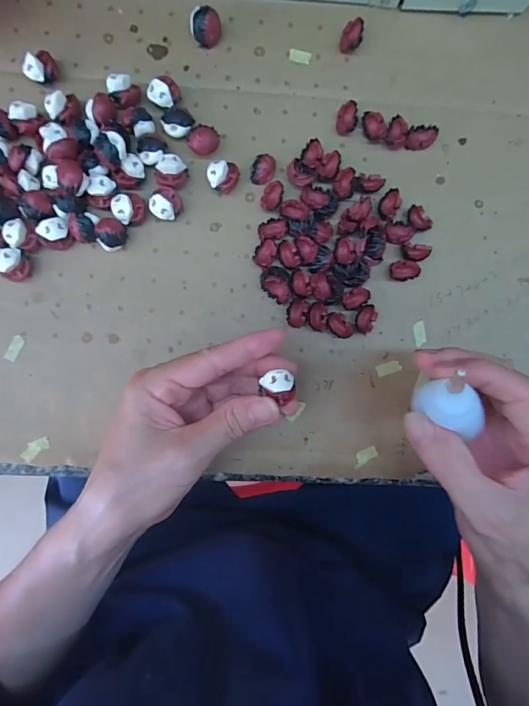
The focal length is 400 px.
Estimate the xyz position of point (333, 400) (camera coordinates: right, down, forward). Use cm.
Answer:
(4.6, 3.2, 26.4)

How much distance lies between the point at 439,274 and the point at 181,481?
21.2 centimetres

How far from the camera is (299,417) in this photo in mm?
262

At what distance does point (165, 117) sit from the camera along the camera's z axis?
254 mm

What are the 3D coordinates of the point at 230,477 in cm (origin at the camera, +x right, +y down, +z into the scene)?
(-2.4, 8.5, 27.2)

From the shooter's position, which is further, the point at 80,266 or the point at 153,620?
the point at 153,620

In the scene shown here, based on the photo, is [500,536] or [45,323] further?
[45,323]

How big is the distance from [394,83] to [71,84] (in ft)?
0.718

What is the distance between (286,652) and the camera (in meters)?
0.236

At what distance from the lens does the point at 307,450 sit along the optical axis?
0.263 m

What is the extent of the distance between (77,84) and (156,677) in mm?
365

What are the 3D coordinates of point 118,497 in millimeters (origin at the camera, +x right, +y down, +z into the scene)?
(-71, 70, 193)

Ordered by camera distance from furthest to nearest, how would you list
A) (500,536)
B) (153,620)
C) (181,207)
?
(153,620)
(181,207)
(500,536)

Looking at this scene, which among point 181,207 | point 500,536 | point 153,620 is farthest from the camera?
point 153,620

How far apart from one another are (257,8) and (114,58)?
0.102m

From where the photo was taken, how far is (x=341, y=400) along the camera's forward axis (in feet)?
0.865

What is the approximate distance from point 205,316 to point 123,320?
0.054 meters

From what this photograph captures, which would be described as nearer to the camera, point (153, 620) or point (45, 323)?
point (45, 323)

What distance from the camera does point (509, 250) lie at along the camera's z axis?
10.65 inches

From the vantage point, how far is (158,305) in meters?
0.263

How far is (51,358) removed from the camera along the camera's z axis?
259mm

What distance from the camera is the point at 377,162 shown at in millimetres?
269

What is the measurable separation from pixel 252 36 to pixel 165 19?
6.0 cm
